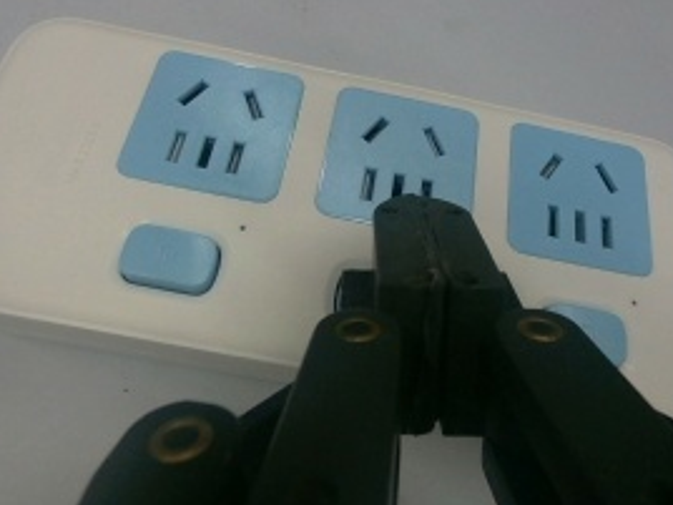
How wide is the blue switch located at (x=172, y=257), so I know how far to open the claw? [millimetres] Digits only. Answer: 11
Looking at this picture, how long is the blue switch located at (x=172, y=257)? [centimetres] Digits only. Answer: 1.8
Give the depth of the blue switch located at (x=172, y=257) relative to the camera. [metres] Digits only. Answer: 0.105
